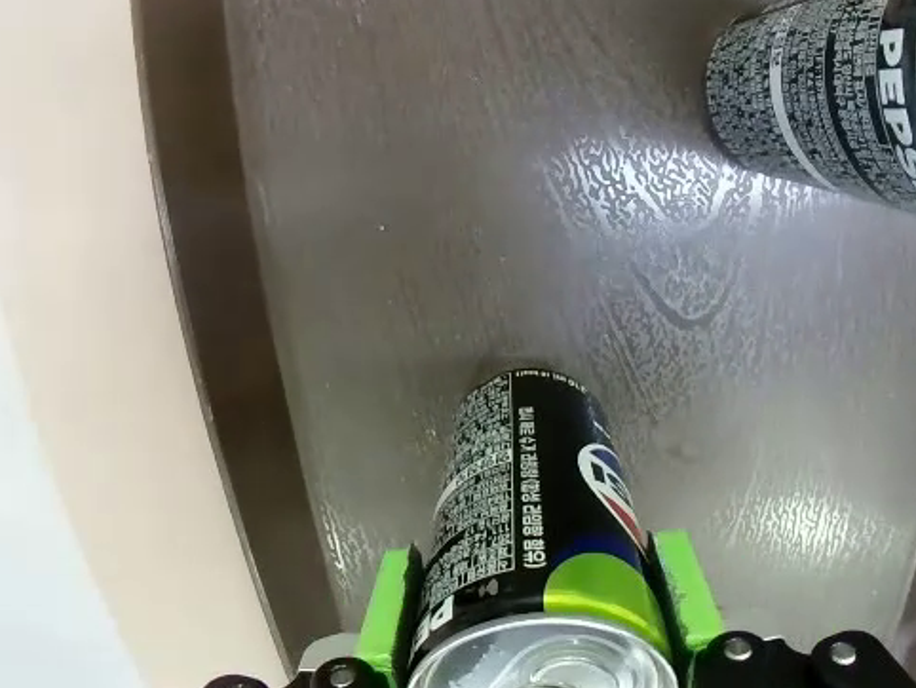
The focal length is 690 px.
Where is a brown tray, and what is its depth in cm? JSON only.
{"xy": [464, 179], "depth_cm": 19.6}
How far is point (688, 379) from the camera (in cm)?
22.0
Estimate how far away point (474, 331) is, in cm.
21.4
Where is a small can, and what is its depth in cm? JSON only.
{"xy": [544, 683], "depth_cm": 11.5}
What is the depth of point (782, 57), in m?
0.126
